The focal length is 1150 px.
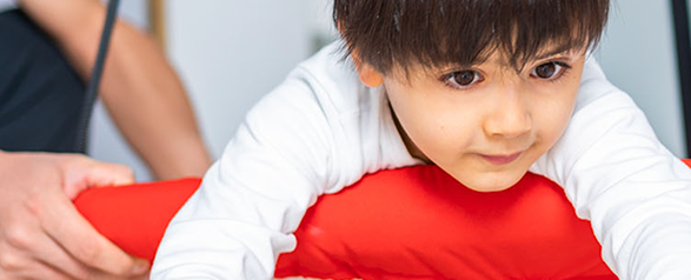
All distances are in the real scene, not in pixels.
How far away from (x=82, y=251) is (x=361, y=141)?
0.59ft

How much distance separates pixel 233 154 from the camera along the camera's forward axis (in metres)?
0.68

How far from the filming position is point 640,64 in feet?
7.67

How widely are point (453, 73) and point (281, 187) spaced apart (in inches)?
5.0

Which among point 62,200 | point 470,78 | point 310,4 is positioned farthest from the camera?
point 310,4

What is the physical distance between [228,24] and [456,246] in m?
1.31

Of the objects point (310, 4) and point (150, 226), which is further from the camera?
point (310, 4)

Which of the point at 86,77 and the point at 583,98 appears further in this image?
the point at 86,77

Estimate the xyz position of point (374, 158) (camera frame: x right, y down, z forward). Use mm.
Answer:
(19, 12, 734)

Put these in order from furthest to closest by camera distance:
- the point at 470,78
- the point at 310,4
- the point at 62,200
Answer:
1. the point at 310,4
2. the point at 62,200
3. the point at 470,78

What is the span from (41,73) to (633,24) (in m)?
1.42

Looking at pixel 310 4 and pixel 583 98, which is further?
pixel 310 4

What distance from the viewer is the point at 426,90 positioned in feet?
2.03

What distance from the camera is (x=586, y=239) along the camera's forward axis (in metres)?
0.68

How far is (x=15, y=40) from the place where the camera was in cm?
112

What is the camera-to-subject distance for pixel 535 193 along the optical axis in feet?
2.23

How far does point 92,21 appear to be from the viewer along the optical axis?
44.8 inches

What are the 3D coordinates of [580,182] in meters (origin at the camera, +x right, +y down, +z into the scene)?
(0.13, 0.02, 0.65)

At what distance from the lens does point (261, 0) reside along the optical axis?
6.42 ft

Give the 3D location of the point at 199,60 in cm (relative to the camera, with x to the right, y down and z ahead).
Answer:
(-23, -13, 191)

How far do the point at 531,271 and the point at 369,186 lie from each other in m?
0.11

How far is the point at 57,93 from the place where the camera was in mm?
1121

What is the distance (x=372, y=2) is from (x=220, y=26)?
1.32 metres
